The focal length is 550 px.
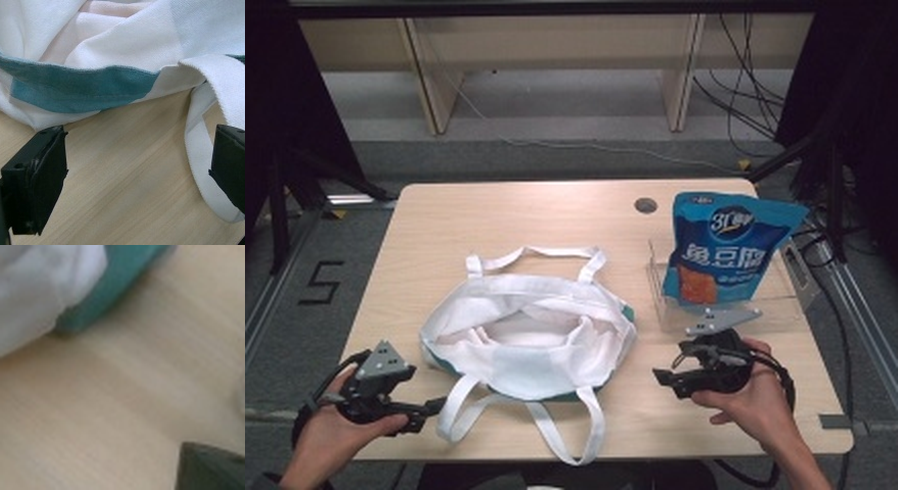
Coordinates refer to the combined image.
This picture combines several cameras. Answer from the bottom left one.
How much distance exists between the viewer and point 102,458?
190 mm

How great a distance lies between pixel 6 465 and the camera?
183mm

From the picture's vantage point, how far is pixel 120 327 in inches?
8.66

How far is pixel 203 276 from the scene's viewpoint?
9.37 inches

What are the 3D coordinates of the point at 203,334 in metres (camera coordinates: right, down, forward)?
(0.028, -0.011, 0.223)

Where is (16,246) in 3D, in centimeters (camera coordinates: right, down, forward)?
(-2.8, -3.2, 14.7)

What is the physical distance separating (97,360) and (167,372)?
0.025 m

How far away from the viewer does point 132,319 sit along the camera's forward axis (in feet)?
0.730

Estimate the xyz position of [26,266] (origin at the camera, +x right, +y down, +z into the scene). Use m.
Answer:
(-0.026, -0.027, 0.152)

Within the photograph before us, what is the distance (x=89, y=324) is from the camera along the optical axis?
21.8 centimetres

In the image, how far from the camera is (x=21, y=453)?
0.186 metres

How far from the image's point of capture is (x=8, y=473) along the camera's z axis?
18.2 centimetres

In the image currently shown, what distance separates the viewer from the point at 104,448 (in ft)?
0.630

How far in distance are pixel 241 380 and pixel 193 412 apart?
0.073ft
